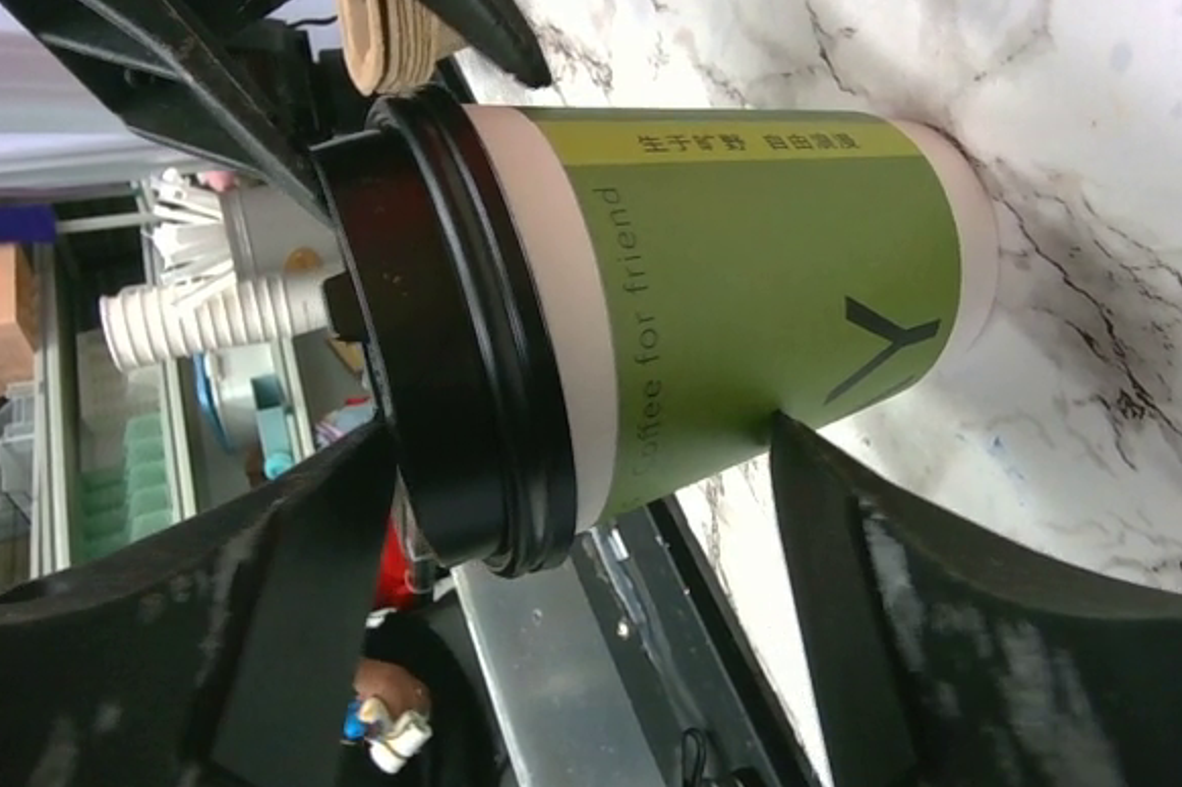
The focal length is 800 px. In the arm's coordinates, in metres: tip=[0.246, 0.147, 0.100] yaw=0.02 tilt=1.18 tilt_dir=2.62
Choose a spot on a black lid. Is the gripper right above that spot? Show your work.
Black lid: pixel (460, 352)
Where the gripper would land: (939, 356)
Offset right in the image ≈ 0.016 m (measured in the arm's xy plane; from this camera angle, the point appears left of the landing spot)
Offset up in the image ≈ 0.029 m
Image right, in the arm's axes = (cos(yaw), sin(yaw)) = (cos(0.02), sin(0.02)) = (1.000, 0.020)
Image up, in the arm's axes = (-sin(yaw), cos(yaw)) = (-0.020, 1.000)
Move = offset right × image right + offset up × image up = 0.016 × (1.000, 0.020) + 0.029 × (-0.020, 1.000) = (0.015, 0.029) m
Target = tip + move = (0.246, 0.147) + (0.015, 0.029) = (0.261, 0.176) m
Distance to move = √(0.015² + 0.029²) = 0.033 m
Lined up (within 0.02 m)? 0.033 ≥ 0.02, so no
